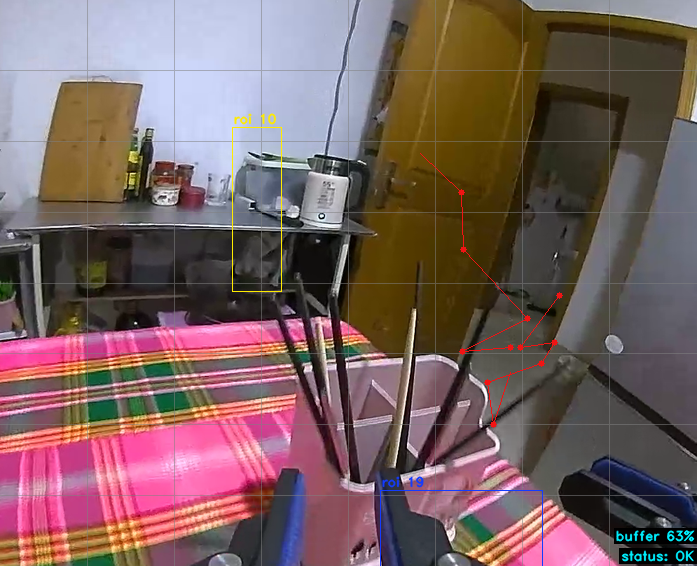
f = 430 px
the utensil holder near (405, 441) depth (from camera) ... 29.7 cm
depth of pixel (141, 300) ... 148.4 cm
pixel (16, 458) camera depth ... 29.3 cm
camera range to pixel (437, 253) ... 188.9 cm
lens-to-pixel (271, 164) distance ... 147.5 cm
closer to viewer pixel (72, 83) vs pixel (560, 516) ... Pixel (560, 516)
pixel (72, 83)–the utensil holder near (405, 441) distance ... 158.7 cm
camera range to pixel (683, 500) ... 11.8 cm
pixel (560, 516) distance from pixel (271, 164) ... 138.1 cm
